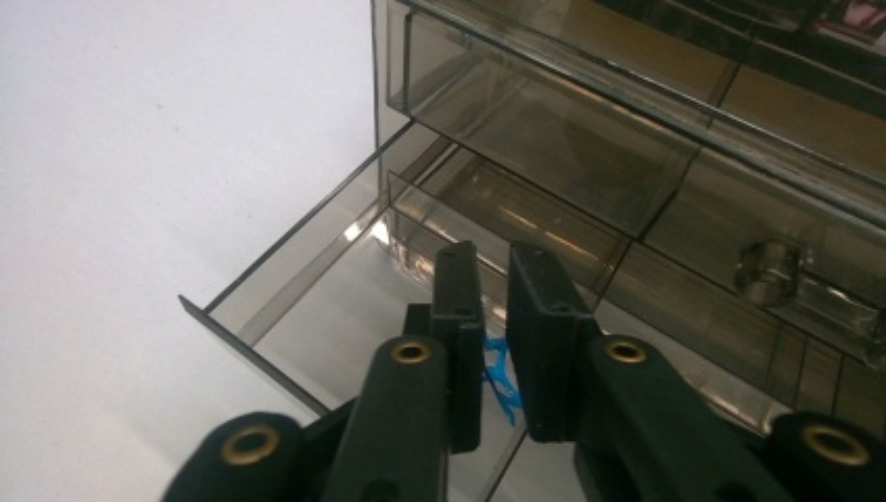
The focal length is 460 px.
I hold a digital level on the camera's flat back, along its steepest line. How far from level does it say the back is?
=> ~35°
